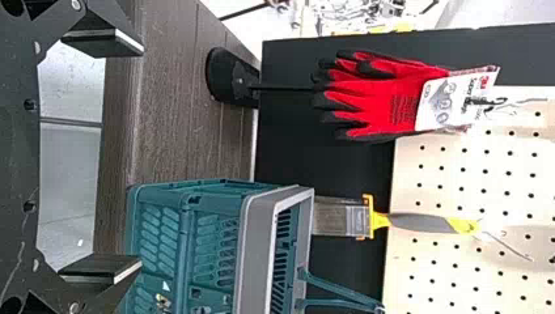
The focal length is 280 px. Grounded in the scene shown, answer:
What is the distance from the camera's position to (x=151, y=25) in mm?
295

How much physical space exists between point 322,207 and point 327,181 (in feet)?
0.26

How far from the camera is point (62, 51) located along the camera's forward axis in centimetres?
95.0

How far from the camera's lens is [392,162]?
480 millimetres

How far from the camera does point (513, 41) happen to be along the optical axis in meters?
0.45

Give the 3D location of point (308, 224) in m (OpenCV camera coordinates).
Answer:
(0.044, 0.098, 0.407)

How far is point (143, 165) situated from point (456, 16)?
2.75m

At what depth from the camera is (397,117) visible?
1.252 feet

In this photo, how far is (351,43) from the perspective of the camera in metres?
0.53

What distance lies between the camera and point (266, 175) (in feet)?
1.82

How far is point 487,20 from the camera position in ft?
7.11

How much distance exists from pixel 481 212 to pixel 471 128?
4.93 inches

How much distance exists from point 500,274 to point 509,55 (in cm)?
34.3

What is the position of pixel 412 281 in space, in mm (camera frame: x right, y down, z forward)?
(214, 200, 445)

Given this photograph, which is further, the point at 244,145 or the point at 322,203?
the point at 244,145

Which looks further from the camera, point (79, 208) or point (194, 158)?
point (79, 208)

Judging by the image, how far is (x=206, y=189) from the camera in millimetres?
347

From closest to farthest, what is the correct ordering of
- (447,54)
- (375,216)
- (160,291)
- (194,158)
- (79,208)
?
1. (160,291)
2. (194,158)
3. (375,216)
4. (447,54)
5. (79,208)

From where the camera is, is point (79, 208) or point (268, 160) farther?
point (79, 208)

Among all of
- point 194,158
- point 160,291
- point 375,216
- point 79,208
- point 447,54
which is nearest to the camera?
point 160,291

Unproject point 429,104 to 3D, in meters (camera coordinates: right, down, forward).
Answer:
(0.197, -0.068, 0.366)

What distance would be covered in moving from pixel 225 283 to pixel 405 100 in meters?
0.31

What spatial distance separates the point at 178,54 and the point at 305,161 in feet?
0.95
